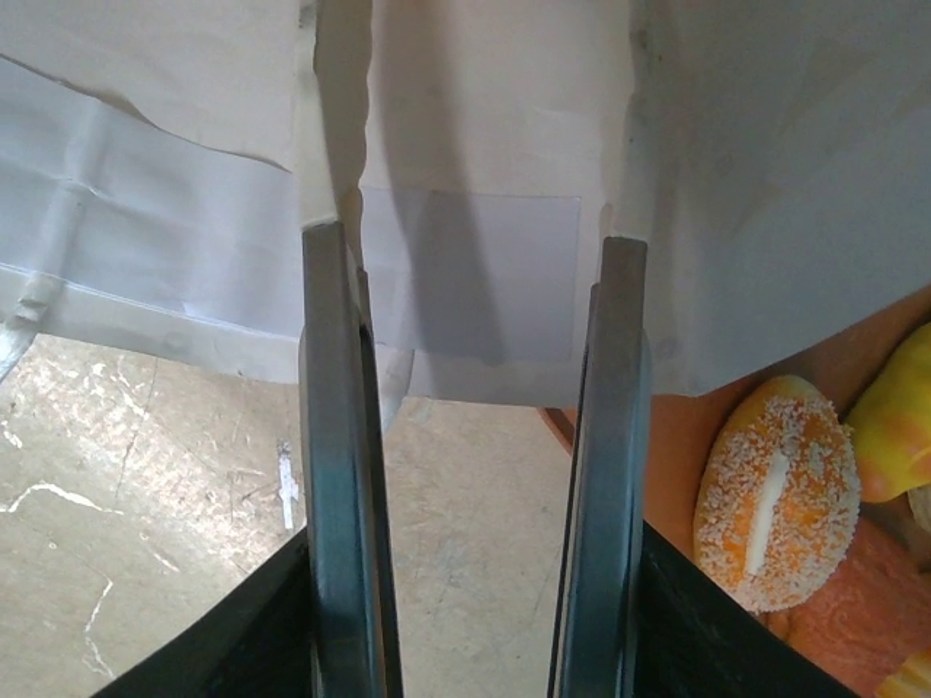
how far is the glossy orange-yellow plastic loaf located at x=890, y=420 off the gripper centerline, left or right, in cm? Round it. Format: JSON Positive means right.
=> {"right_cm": 20}
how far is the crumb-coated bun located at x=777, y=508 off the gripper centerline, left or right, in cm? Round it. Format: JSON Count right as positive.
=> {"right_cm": 13}
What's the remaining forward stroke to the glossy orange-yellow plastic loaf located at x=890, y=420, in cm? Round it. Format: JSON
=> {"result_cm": 16}
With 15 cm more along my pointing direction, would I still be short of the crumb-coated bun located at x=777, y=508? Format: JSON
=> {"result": false}
